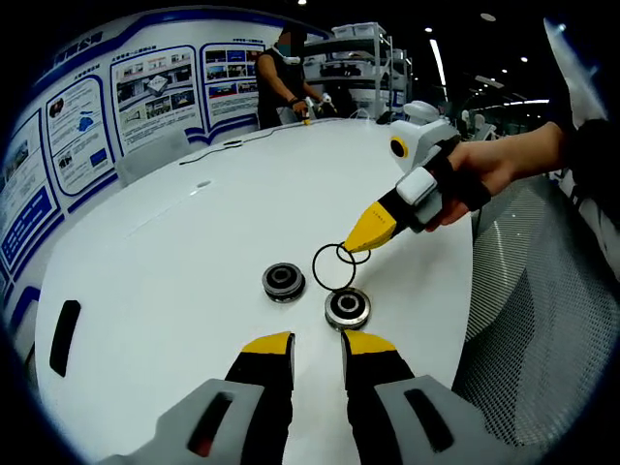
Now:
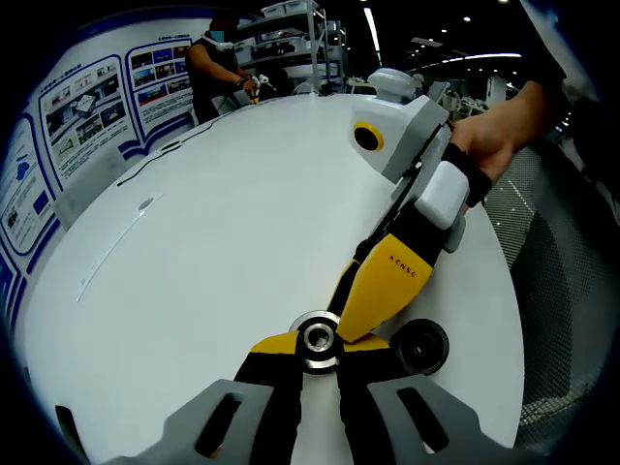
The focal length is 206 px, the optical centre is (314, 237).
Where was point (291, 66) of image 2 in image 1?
[356, 88]
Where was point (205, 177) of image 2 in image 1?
[256, 175]
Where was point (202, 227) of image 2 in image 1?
[243, 208]
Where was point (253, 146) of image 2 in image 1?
[299, 159]
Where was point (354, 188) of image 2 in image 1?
[360, 203]
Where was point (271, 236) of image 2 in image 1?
[287, 222]
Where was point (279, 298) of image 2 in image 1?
[275, 257]
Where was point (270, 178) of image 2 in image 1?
[302, 186]
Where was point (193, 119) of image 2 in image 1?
[257, 122]
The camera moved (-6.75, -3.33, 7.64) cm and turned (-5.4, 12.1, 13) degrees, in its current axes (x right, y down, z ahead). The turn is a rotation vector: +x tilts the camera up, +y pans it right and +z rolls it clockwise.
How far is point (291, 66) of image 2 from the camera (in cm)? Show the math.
Match in image 1: (356, 88)
Lens distortion: too large to triangulate
Estimated depth ≈ 233.0 cm
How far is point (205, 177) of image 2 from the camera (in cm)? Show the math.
Match in image 1: (256, 175)
Lens distortion: too large to triangulate
Estimated depth ≈ 35.3 cm
